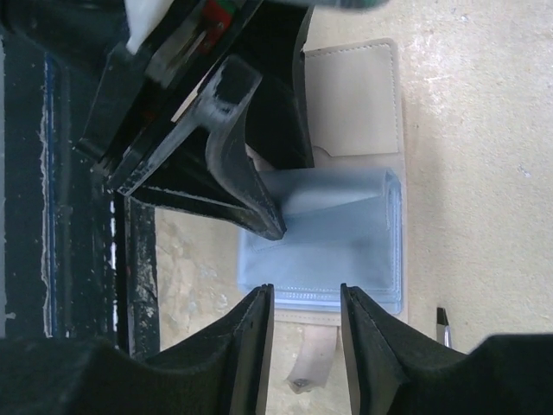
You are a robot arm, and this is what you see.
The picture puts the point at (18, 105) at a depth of 329 mm.
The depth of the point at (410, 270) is 206 mm.
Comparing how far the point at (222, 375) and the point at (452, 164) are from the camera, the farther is the point at (452, 164).
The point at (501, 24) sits 191 mm from the camera.
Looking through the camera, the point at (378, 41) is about 213 mm away.
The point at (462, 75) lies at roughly 198 mm from the camera.
